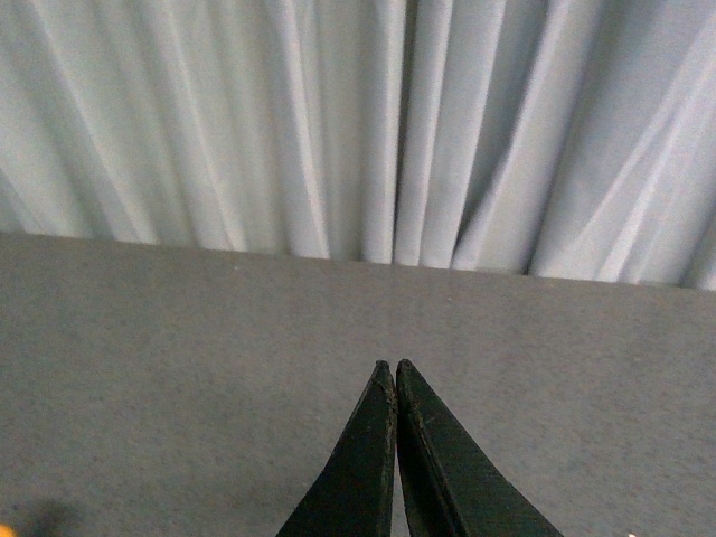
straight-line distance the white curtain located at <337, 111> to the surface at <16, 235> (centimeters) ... 54.6
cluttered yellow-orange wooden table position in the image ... no cluttered yellow-orange wooden table in this image
